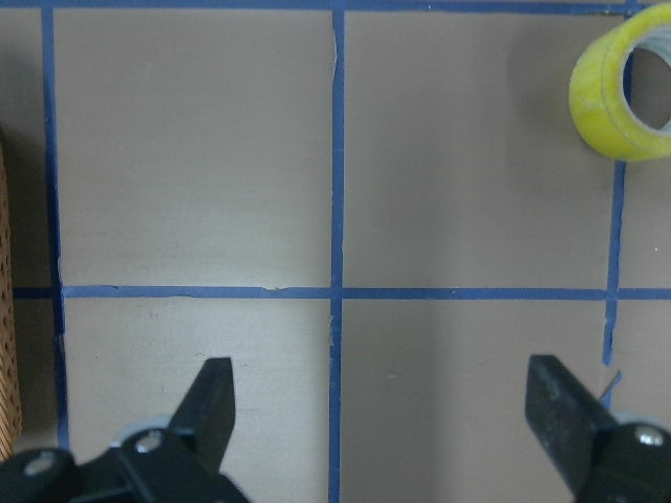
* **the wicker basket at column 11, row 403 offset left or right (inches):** 11 left
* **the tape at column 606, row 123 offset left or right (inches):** 7 right
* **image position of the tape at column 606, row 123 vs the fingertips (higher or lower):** higher
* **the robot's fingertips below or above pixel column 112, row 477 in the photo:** above
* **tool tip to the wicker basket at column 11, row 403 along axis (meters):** 0.20
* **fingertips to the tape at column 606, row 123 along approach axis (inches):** 9
